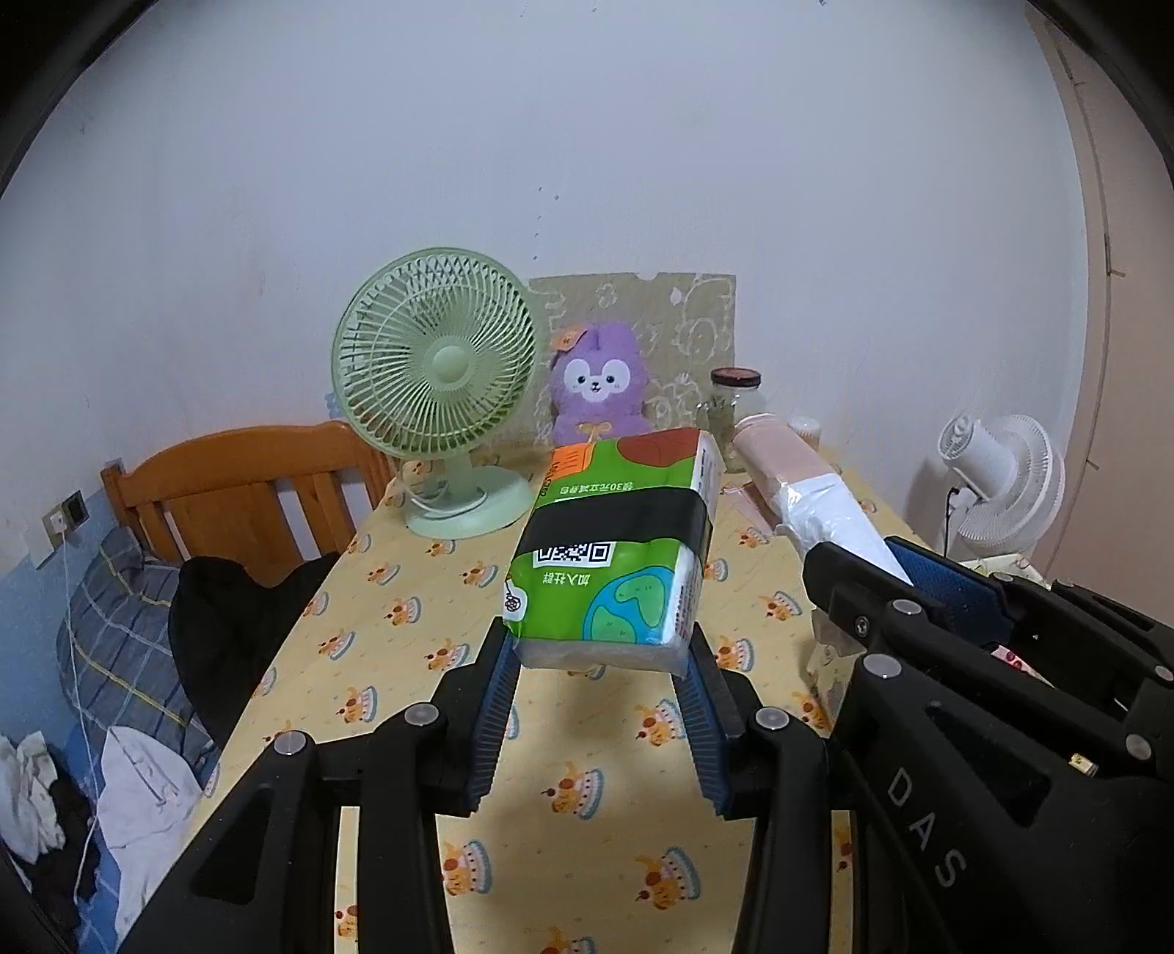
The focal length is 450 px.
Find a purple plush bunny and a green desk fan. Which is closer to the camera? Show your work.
Purple plush bunny: pixel (596, 379), depth ≈ 60.8 cm
Green desk fan: pixel (434, 343), depth ≈ 38.3 cm
Comparison: 38.3 < 60.8
Closer to the camera: green desk fan
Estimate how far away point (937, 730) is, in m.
0.042
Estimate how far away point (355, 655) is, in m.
0.358
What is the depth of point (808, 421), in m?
0.618
